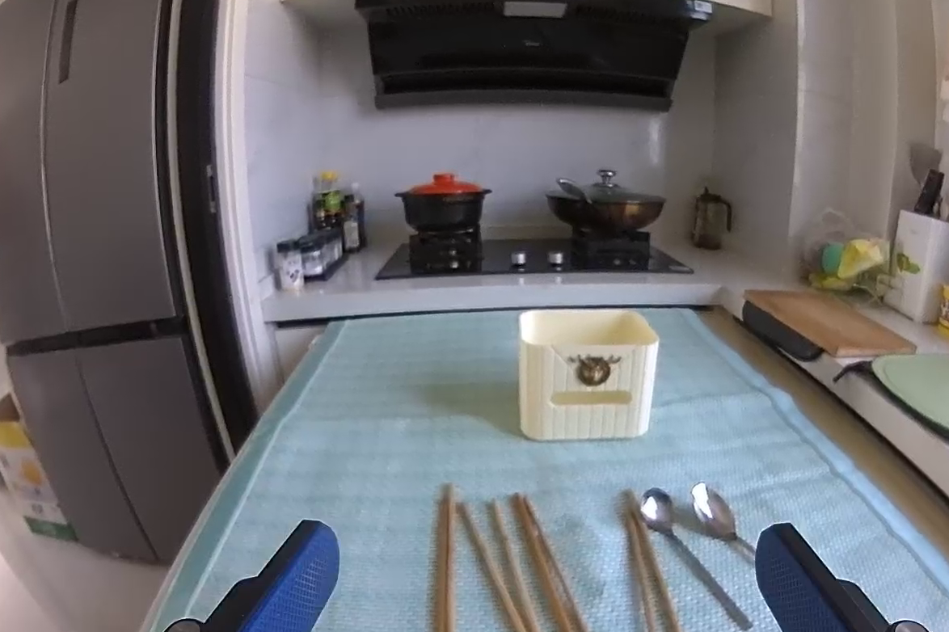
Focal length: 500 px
<question>Nudging the grey fridge at <137, 398> so it sits further from the image's vertical centre line means moving it which way, right or left?</question>
<answer>Left.</answer>
<question>Which half of the photo should I crop off to keep the part of the grey fridge at <137, 398>, left or right?</question>
<answer>Right.</answer>
<question>A card covers exactly one half of the image, left or right. Which half must it be if the part of the wooden board at <833, 325> is hidden?</question>
<answer>Right.</answer>
